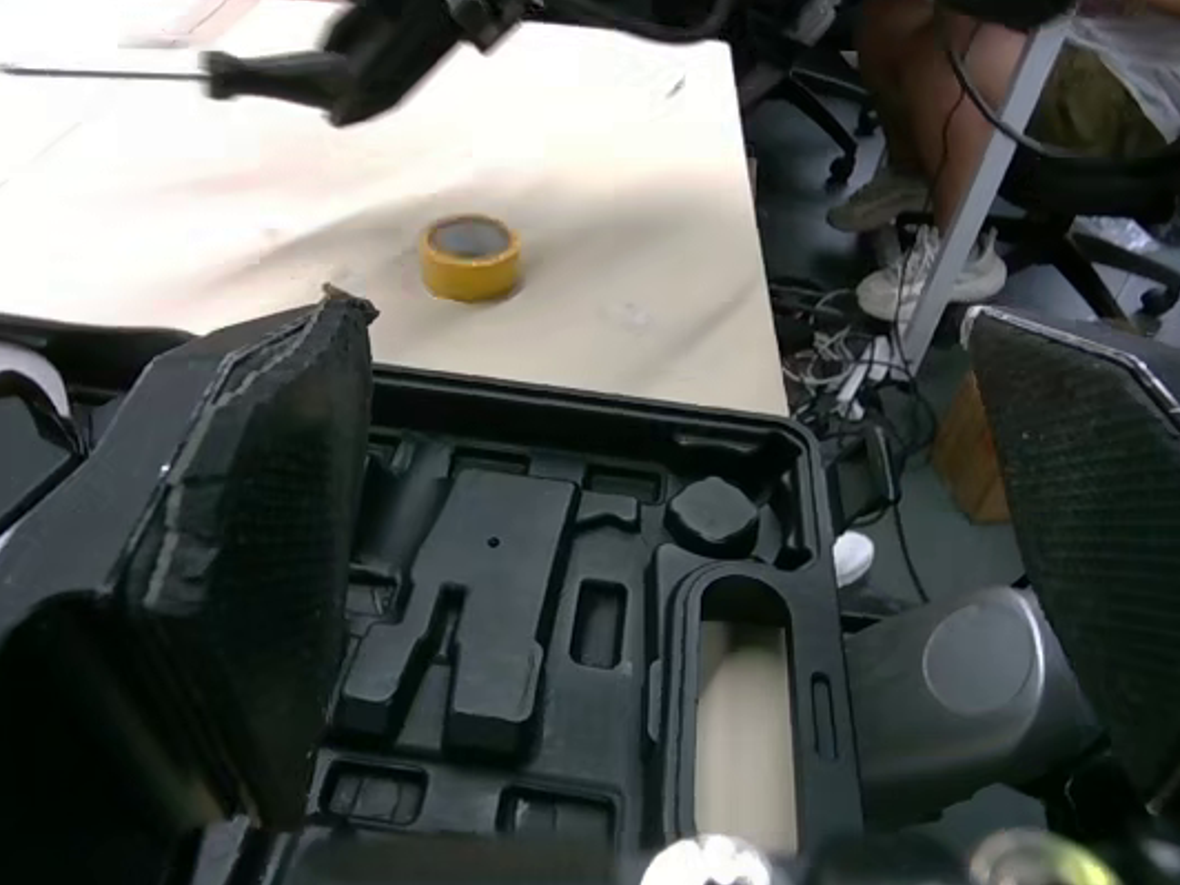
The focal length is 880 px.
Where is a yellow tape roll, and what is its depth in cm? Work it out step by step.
Location: (469, 251)
Edge pixels: (422, 258), (517, 258)
Size in the image = 517 - 422 = 95 px
Real size ~ 4.3 cm
Depth = focal length * real size / size in the image = 880 * 4.3 / 95 = 39.8 cm
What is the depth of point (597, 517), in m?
0.28
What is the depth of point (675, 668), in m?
0.24
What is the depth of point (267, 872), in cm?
19.8
